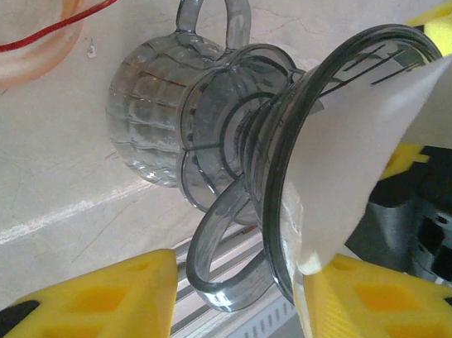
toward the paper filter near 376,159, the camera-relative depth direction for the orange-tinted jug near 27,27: closer
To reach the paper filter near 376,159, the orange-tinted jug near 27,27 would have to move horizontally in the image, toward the right.
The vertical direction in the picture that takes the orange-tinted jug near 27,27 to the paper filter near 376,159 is down.
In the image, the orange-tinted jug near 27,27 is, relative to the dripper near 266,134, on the left.
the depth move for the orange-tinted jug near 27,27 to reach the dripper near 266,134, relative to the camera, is closer
